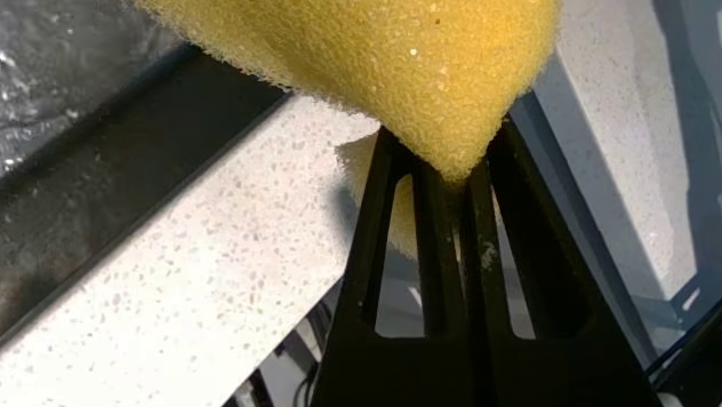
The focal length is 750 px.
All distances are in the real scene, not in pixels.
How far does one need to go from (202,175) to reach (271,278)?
6.8 centimetres

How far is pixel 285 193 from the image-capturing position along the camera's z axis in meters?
0.40

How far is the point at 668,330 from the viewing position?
677mm

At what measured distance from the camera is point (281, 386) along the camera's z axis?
1144 millimetres

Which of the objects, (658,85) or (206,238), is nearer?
(206,238)

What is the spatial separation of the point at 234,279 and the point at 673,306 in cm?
44.3

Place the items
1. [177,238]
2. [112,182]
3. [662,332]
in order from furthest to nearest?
[662,332] > [112,182] > [177,238]

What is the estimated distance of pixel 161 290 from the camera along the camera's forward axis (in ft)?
1.19

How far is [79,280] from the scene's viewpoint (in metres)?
0.34

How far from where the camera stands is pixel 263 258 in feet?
1.30

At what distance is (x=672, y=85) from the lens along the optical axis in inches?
25.54

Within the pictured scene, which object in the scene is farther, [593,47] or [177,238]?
[593,47]

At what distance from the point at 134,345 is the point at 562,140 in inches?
14.40

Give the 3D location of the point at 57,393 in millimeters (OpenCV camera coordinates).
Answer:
(-133, 83, 338)

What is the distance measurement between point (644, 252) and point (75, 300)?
0.48m

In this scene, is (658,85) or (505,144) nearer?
(505,144)

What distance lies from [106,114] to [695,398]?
1.623 ft

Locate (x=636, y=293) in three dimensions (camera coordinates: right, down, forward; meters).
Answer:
(0.246, 0.080, 0.661)

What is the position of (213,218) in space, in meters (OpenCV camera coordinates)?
(-0.074, 0.007, 0.377)

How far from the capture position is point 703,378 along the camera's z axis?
583 mm

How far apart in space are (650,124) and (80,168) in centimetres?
46.1

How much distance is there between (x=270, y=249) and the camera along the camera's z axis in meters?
0.40

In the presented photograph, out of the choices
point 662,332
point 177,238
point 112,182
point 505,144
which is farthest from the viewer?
point 662,332
